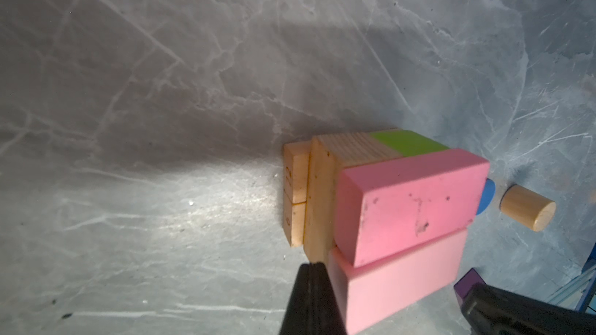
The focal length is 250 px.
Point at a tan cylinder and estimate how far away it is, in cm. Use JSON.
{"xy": [527, 206], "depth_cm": 22.1}
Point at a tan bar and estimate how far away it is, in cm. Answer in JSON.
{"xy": [350, 146], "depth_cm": 10.5}
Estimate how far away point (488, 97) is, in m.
0.180
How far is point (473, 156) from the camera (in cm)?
10.0
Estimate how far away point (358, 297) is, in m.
0.088
